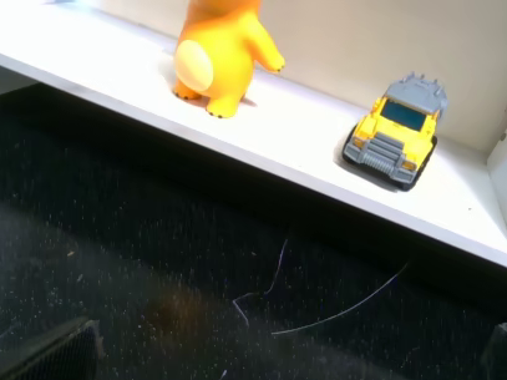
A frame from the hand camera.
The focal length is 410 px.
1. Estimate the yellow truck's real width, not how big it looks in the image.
Measured across, the yellow truck comes to 2.1 inches.
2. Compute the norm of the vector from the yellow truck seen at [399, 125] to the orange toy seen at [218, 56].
Between the yellow truck and the orange toy, the distance is 5.7 inches.
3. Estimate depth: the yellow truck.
The distance between the lens and the yellow truck is 11.7 inches.
